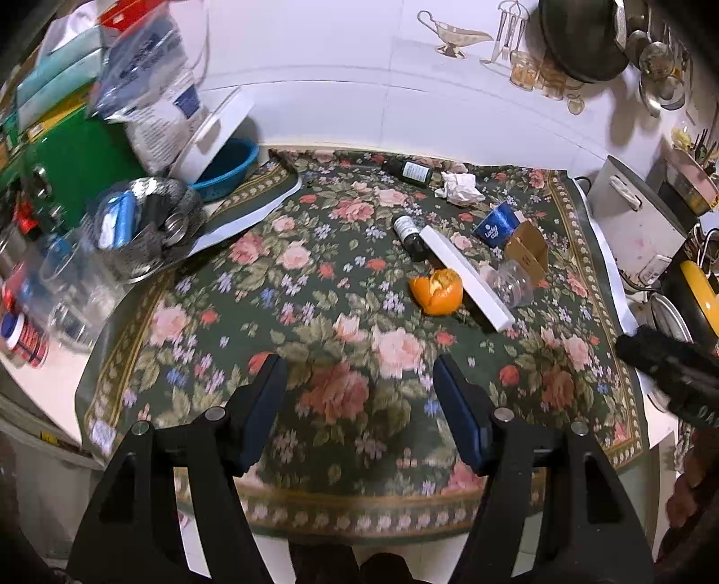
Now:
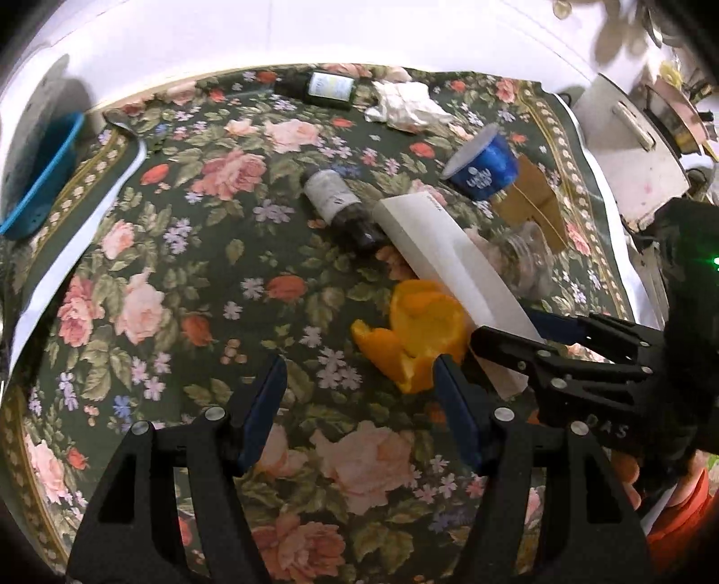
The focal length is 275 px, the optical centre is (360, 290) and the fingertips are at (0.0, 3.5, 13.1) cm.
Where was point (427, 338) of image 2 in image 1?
[442, 285]
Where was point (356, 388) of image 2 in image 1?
[401, 312]
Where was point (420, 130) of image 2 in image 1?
[466, 205]
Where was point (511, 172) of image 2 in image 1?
[510, 227]
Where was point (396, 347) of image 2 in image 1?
[428, 286]
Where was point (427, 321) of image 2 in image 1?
[443, 279]
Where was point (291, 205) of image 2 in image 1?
[385, 232]
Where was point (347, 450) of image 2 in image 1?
[388, 338]
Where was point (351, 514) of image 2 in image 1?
[379, 375]
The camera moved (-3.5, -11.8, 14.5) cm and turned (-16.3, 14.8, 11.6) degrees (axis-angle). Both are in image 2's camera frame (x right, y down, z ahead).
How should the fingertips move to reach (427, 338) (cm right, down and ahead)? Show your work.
Match in image 1: (442, 285)
Lens distortion: small
Without the rotation = (442, 285) rotated by (16.3, -14.8, -11.6) degrees = (360, 196)
Shift in y = 196 - 338 = -142 px
Pixels from centre = 196 - 290 = -94 px
Depth = (focal length * move down - pixels from centre * move ahead) / shift = (275 * (-11.8) - (-94) * 14.5) / (-142) = (-3245 - (-1363)) / (-142) = -1882 / (-142) = 13.3 cm
Right of the camera = (x - centre x) * depth / focal length = (427 - 360) * 13.3 / 275 = 3.2 cm
Down from the camera = (y - centre y) * depth / focal length = (338 - 290) * 13.3 / 275 = 2.3 cm
Offset = (right, down, depth) - fingertips = (3.2, 2.3, 13.3) - (0.0, 3.5, 13.1) = (3.2, -1.2, 0.2) cm
Would the fingertips close on that exact spot? maybe
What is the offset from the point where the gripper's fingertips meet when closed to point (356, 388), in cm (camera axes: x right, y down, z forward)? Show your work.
Match in image 1: (401, 312)
Lens distortion: small
Without the rotation = (401, 312) rotated by (16.3, -14.8, -11.6) degrees = (325, 232)
Shift in y = 232 - 388 = -156 px
Pixels from centre = 232 - 290 = -58 px
Depth = (focal length * move down - pixels from centre * move ahead) / shift = (275 * (-11.8) - (-58) * 14.5) / (-156) = (-3245 - (-841)) / (-156) = -2404 / (-156) = 15.4 cm
Right of the camera: about -0.2 cm
Down from the camera: about 5.8 cm
Offset = (right, down, depth) - fingertips = (-0.2, 5.8, 15.4) - (0.0, 3.5, 13.1) = (-0.2, 2.3, 2.3) cm
Would the fingertips close on that exact spot? no
